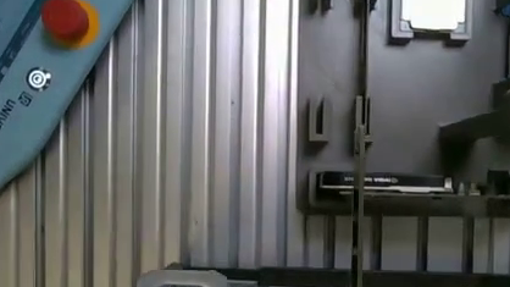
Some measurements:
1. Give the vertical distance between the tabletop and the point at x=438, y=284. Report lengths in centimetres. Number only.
1.7
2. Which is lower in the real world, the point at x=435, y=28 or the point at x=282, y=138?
point at x=282, y=138
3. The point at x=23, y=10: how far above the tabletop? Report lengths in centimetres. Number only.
3.4
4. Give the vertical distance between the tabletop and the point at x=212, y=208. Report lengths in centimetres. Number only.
0.0
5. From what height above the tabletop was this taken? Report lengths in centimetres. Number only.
40.2
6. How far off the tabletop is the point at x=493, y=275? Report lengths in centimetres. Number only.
1.7
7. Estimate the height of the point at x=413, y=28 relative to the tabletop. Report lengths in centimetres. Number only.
2.1
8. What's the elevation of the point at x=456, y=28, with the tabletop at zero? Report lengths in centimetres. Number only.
2.2
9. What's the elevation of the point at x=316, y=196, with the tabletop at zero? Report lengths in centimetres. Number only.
4.3
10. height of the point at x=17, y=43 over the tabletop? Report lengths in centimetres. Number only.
3.4
